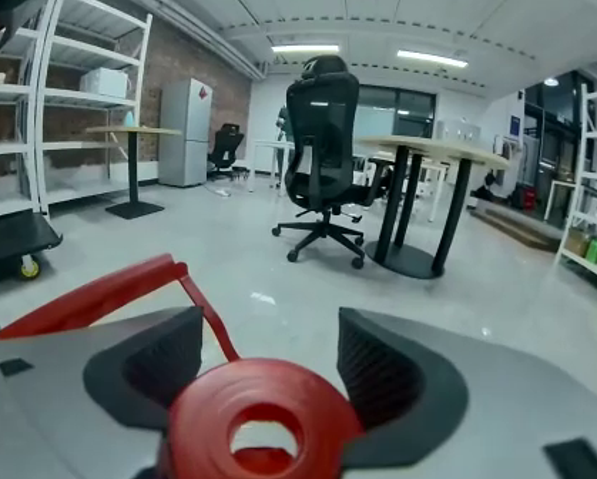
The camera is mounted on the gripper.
what is distance of the round table at column 435, row 148 to the camera
Roughly is fine. Tell me briefly. 0.9 m from the camera.
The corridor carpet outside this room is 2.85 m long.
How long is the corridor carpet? 2.85 m
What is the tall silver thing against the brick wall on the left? It is a refrigerator.
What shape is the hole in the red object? Roughly round
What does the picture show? A gripper holds a red object in a bright workshop-like room with tables, white shelves, a fridge and black office chairs.
